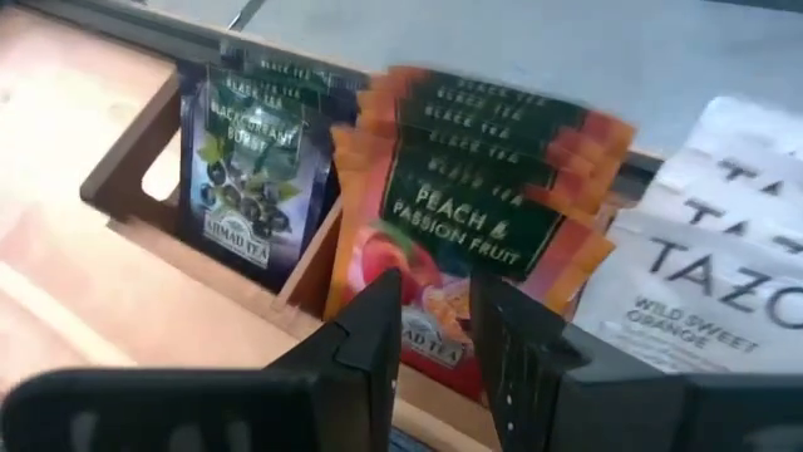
Suppose a toss meant for the white packets seen at (709, 269) hit the dark purple packets seen at (252, 170) instead. Did it go wide to the right or left of the target, as seen by the camera? left
Which way do you tap the white packets seen at (709, 269), right or left in this view, to open the gap between it and the orange packets seen at (483, 226)? right
From the camera's viewpoint, should the orange packets seen at (483, 226) be moved left or right to close the sideways gap to the dark purple packets seen at (252, 170)? left
